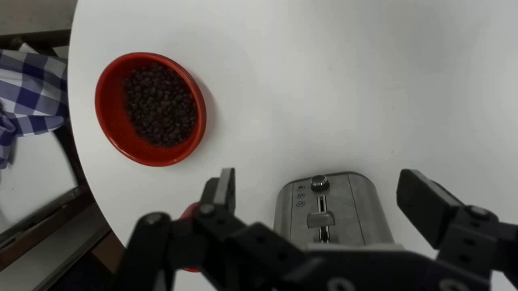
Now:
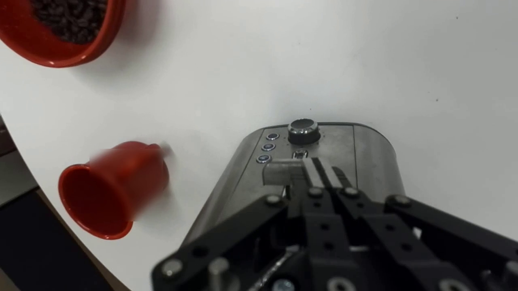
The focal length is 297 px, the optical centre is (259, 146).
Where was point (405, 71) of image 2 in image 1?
[372, 138]
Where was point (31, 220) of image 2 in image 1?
[91, 278]
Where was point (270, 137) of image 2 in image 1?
[299, 188]
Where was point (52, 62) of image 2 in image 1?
[158, 163]
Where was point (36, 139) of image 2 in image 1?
[123, 211]
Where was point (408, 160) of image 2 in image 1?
[385, 188]
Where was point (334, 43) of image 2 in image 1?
[328, 127]
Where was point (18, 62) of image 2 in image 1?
[112, 160]
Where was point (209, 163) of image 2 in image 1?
[256, 209]
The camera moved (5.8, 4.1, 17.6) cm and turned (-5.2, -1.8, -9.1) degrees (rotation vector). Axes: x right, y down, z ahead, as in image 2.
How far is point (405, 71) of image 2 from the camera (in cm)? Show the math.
Same point in image 1: (372, 138)
Lens distortion: small
Corrected for the turn = (372, 138) rotated by (5.2, 1.8, 9.1) degrees = (385, 130)
Shift in y = 130 - 71 = 59 px
Pixels from centre = 130 - 146 = -16 px
Depth = (focal length · move down - pixels from centre · move ahead) / shift = (297 · 4.1 - (-16) · 17.6) / 59 = (1217.7 - (-281.6)) / 59 = 1499.3 / 59 = 25.4 cm
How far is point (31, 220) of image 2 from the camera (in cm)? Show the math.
Same point in image 1: (91, 278)
Lens distortion: small
Corrected for the turn = (91, 278) rotated by (5.2, 1.8, 9.1) degrees = (92, 219)
Shift in x = 92 - 31 = 61 px
Pixels from centre = 92 - 259 = -167 px
Depth = (focal length · move right - pixels from centre · move ahead) / shift = (297 · 5.8 - (-167) · 17.6) / 61 = (1722.6 - (-2939.2)) / 61 = 4661.8 / 61 = 76.4 cm
